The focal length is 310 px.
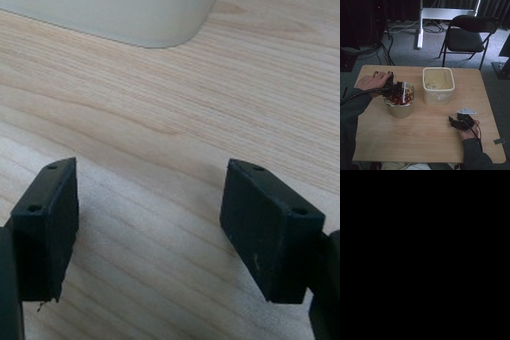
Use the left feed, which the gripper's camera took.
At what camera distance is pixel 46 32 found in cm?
15.2

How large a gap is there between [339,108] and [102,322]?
130 mm

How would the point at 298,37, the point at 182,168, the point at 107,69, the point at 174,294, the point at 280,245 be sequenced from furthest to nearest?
the point at 298,37
the point at 107,69
the point at 182,168
the point at 174,294
the point at 280,245

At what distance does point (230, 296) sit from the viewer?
3.96 inches

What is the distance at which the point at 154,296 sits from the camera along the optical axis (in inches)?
3.82

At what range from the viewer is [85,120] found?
0.417 ft

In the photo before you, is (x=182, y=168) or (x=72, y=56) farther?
(x=72, y=56)

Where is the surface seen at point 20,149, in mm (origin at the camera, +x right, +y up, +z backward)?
(-59, 8, -116)

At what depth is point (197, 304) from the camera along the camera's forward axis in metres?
0.098

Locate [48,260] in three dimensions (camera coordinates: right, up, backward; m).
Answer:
(-0.026, -0.020, -0.064)

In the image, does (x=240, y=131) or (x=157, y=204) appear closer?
(x=157, y=204)

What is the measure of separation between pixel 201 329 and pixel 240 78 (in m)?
0.108

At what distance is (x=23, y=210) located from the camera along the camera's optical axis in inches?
2.47

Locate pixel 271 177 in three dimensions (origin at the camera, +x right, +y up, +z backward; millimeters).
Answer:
(26, -2, -87)

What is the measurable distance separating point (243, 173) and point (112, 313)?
56mm

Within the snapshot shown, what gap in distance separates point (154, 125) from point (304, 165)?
0.060 m

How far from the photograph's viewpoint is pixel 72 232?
0.089 metres

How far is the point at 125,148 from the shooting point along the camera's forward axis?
0.123m

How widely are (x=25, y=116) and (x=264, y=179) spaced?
0.097 metres

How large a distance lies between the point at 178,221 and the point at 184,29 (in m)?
0.095

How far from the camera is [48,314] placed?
3.51 inches

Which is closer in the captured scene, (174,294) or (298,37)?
(174,294)

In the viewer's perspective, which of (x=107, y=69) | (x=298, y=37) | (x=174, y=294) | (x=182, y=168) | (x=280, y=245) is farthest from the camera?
(x=298, y=37)
